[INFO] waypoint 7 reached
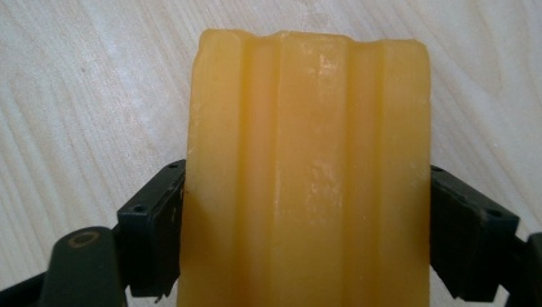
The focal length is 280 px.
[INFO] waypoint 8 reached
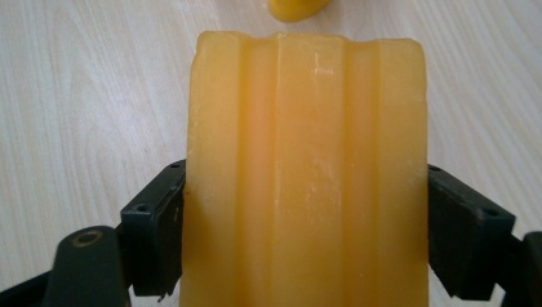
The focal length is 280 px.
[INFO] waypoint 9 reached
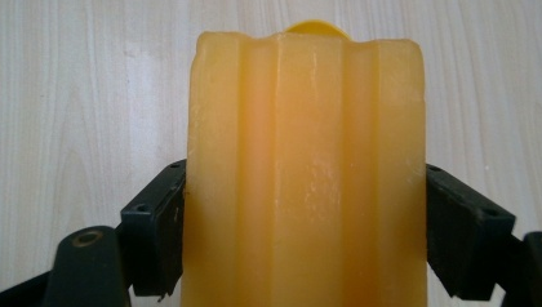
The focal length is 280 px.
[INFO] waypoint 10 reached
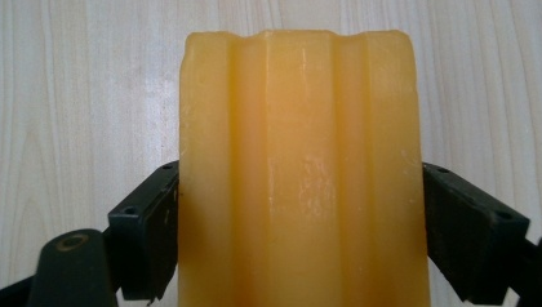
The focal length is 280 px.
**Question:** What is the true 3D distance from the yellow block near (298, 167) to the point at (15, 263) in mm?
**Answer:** 191 mm

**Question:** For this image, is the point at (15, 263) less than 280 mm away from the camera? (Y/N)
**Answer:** Y

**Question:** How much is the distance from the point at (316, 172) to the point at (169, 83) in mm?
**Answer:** 132 mm

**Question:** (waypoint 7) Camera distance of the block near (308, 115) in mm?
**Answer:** 75 mm

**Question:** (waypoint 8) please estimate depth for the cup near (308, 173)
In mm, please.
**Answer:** 73 mm

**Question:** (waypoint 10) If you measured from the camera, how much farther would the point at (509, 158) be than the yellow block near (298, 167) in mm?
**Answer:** 94 mm

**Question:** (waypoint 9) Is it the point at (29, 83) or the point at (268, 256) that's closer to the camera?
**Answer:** the point at (268, 256)

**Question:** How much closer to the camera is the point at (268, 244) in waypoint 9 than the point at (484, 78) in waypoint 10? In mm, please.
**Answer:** 99 mm

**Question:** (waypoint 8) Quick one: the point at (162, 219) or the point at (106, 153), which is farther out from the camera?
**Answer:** the point at (106, 153)

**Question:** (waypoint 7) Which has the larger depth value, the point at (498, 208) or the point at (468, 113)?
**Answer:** the point at (468, 113)

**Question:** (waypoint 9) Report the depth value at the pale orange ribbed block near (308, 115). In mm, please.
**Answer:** 74 mm

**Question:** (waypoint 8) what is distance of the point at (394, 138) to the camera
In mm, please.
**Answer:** 75 mm

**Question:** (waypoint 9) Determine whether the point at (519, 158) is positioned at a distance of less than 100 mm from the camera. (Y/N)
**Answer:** N

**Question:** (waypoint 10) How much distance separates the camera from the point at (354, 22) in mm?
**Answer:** 174 mm

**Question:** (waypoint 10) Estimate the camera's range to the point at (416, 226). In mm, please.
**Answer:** 75 mm

